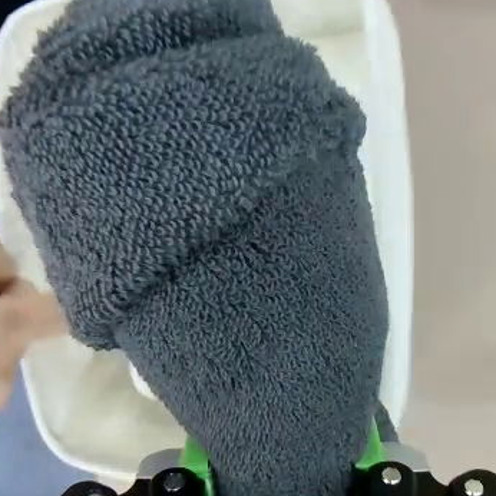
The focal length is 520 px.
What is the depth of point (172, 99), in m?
0.086
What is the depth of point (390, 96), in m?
0.215
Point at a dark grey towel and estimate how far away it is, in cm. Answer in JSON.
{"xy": [179, 138], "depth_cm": 8.8}
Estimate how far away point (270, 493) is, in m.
0.117
